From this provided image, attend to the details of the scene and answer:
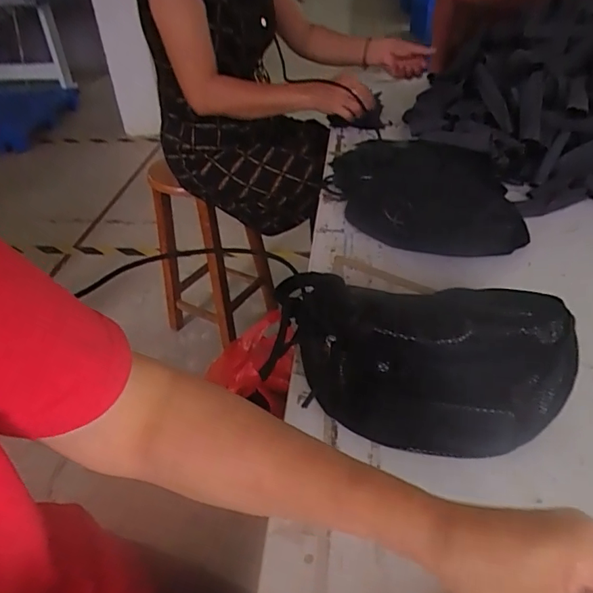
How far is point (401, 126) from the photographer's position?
122.4 centimetres

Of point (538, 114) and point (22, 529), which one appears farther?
point (538, 114)

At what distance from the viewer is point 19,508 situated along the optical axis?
253 millimetres

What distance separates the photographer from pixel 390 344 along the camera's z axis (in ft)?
1.43

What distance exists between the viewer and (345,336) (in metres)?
0.46

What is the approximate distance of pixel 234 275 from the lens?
1.83m

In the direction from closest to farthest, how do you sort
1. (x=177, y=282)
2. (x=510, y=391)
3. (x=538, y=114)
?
(x=510, y=391) < (x=538, y=114) < (x=177, y=282)

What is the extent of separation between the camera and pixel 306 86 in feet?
3.31

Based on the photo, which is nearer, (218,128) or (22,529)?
(22,529)

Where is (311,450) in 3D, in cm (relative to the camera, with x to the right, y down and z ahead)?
(0.9, 9.4, 29.9)

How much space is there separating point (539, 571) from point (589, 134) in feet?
2.71

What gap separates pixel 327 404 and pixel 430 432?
10.3 cm

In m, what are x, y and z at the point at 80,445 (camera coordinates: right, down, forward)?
(-0.140, 0.096, 0.318)

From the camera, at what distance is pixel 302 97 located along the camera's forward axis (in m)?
1.04

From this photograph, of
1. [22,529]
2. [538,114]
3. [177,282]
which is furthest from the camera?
[177,282]

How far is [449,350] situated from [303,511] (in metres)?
0.20

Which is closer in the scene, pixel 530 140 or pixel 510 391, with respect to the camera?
pixel 510 391

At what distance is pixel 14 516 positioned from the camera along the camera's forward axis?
248 mm

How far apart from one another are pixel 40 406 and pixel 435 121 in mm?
948

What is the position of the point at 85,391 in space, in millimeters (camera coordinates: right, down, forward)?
(-114, 52, 266)

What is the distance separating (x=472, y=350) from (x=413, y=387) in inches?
2.55

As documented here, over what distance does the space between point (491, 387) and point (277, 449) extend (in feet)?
0.73

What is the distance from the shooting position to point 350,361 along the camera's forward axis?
47.0cm
